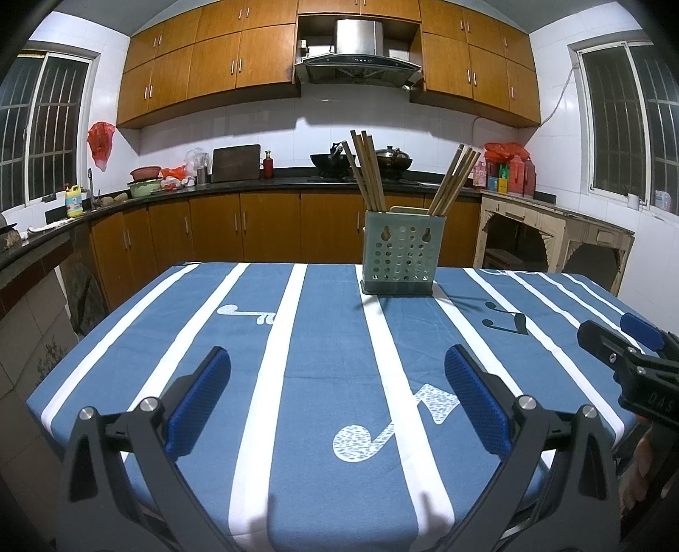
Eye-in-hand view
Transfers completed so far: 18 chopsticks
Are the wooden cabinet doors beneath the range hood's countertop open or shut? The cabinet doors are shut.
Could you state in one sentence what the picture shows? The picture shows a robotic or hand-held gripper facing a cloth-covered table in a kitchen, with a container of chopsticks on the table.
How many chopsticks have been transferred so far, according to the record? 18 chopsticks
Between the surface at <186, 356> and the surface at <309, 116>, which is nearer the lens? Of the surface at <186, 356> and the surface at <309, 116>, the one nearer the lens is the surface at <186, 356>.
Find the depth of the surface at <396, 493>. The surface at <396, 493> has a depth from the camera of 0.142 m.
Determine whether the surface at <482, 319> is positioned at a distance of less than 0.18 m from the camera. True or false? false
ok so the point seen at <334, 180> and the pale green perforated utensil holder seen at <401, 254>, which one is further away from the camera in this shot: Of the point seen at <334, 180> and the pale green perforated utensil holder seen at <401, 254>, the one with the larger depth is the point seen at <334, 180>.
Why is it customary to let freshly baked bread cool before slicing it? Cooling allows the crumb to set, so that the bread slices cleanly without becoming gummy.
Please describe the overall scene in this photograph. The photograph shows a kitchen with wooden cabinets, a dark countertop and a range hood against white tiled walls. In the foreground is a table covered with a blue and white striped cloth decorated with musical notes, on which stands a perforated container of chopsticks. Dark gripper jaws with blue pads are visible at the lower edge and on the right.
